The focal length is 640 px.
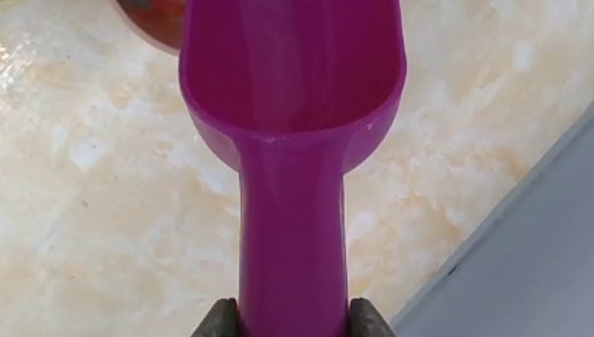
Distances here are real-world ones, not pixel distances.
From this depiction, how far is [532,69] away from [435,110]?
0.060 m

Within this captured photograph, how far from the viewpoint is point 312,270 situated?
128mm

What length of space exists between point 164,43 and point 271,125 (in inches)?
2.95

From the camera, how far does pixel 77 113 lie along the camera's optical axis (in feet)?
0.830

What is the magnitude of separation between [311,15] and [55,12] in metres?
0.109

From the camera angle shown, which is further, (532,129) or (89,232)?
(532,129)

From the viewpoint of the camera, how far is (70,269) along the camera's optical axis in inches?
11.04

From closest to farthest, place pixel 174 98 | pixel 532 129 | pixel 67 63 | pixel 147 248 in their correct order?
pixel 67 63 < pixel 174 98 < pixel 147 248 < pixel 532 129

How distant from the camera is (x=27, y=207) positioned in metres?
0.261

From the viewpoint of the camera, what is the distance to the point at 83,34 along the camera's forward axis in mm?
242

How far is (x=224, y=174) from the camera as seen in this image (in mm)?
291

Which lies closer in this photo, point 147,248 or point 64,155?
point 64,155

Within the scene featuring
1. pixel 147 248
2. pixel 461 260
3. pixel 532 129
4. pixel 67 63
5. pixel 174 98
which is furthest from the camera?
pixel 461 260

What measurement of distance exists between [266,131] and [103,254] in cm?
16.3

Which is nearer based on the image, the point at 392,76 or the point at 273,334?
the point at 273,334

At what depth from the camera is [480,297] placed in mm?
399

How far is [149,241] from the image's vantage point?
291 millimetres

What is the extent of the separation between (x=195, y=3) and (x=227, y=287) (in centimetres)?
18.0

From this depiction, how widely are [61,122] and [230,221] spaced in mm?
90

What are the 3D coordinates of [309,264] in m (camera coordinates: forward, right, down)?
(0.129, 0.003, 0.020)

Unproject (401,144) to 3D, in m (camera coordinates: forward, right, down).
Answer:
(0.325, 0.053, -0.011)

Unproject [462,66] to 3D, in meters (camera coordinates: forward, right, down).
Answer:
(0.319, 0.082, -0.050)

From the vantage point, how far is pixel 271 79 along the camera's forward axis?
0.160 meters
